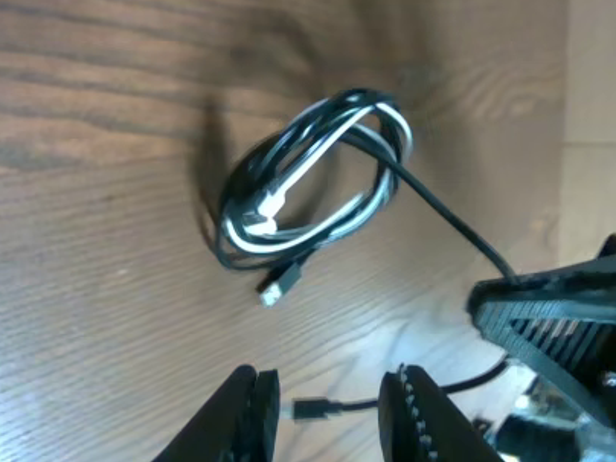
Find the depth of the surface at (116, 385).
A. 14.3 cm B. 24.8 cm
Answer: B
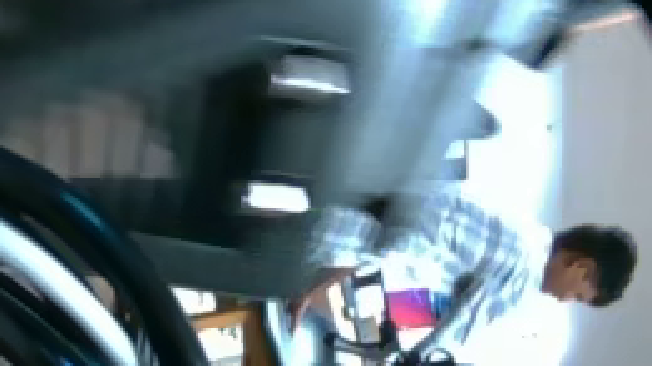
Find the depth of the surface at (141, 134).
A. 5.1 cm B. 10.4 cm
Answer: B
